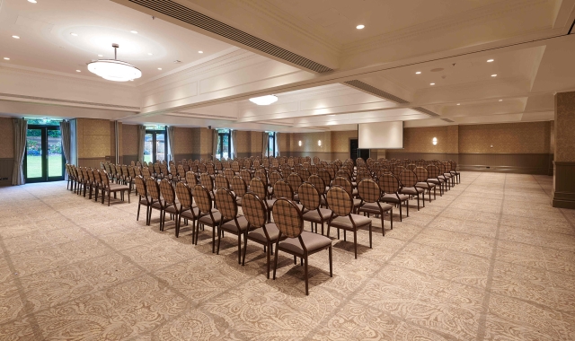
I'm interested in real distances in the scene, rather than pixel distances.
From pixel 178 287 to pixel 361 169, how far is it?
6070 millimetres

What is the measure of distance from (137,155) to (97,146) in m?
3.41

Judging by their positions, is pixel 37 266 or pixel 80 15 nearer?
pixel 37 266

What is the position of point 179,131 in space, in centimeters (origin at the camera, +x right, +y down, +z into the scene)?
(-670, -242, 1788)

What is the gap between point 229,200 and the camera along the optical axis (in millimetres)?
3727

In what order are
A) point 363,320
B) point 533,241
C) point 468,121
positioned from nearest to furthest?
point 363,320
point 533,241
point 468,121

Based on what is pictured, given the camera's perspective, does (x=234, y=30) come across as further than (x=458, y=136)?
No

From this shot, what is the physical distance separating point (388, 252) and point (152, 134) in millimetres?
16393

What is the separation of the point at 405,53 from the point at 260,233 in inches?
144

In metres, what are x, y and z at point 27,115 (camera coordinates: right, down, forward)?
(-9.98, -2.12, 11.09)

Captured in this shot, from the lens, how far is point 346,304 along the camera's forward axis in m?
2.74

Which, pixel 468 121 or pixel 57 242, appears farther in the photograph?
pixel 468 121

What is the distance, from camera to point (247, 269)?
3545 mm

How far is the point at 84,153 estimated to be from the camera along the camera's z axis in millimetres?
12273

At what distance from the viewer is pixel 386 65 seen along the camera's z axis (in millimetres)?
4906

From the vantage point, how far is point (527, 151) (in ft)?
51.0

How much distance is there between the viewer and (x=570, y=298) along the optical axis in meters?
2.83

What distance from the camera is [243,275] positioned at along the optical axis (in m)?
3.39

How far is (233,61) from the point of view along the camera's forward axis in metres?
7.18

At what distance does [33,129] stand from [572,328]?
17.1 m

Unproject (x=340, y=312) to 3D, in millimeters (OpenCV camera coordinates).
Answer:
(474, 1285, 2605)

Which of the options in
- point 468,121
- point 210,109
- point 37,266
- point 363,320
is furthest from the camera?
point 468,121

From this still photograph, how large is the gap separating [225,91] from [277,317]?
6.11 m
